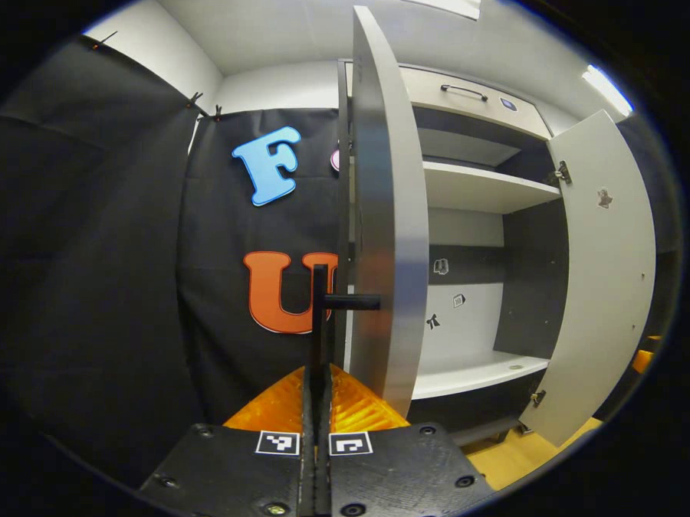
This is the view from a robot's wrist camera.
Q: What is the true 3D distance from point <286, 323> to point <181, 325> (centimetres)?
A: approximately 38 cm
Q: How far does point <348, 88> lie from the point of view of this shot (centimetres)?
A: approximately 32 cm
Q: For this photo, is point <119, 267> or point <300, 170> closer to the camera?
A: point <119, 267>
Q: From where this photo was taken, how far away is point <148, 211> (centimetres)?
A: approximately 52 cm
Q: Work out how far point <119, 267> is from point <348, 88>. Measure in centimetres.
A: approximately 68 cm
